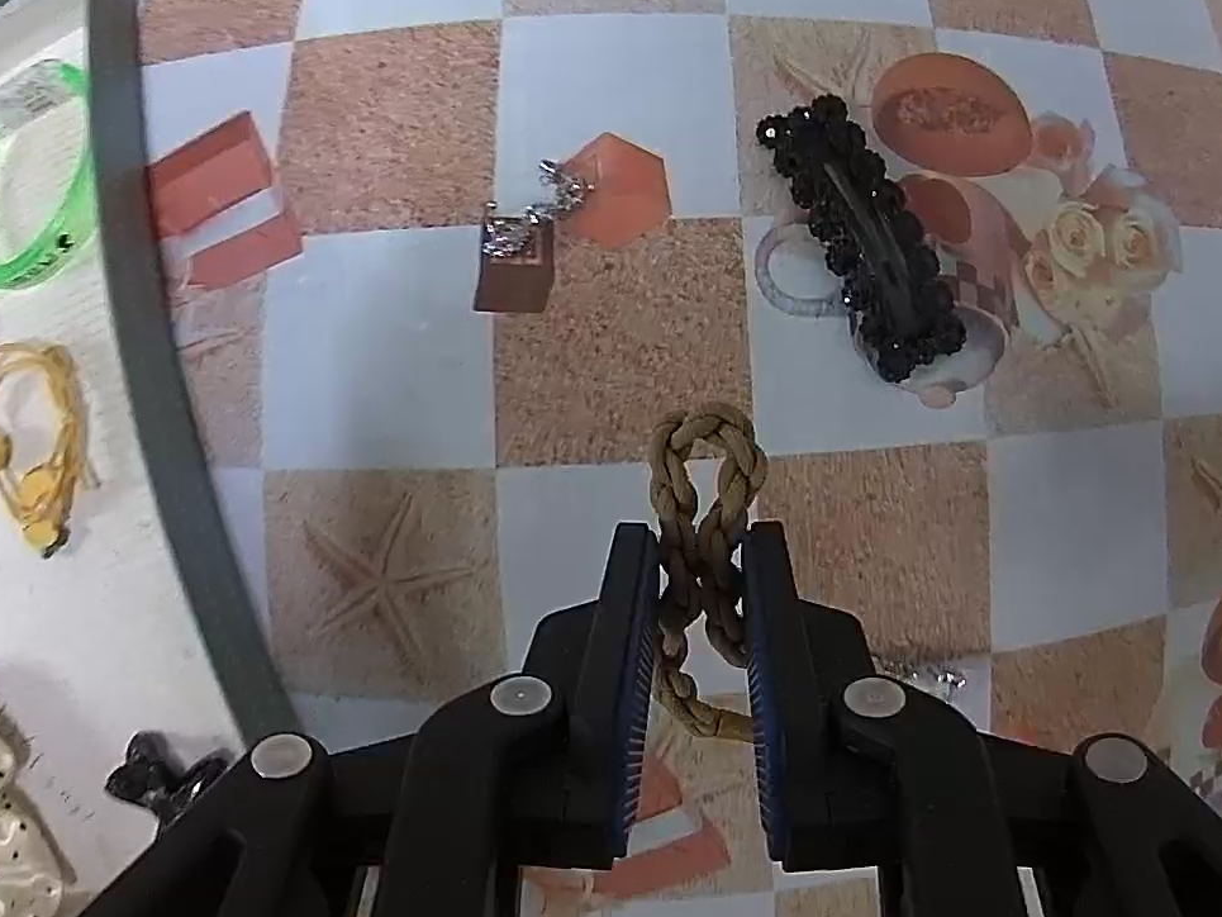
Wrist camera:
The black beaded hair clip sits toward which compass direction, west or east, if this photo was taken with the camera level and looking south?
west
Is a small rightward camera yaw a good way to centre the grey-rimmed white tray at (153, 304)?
no
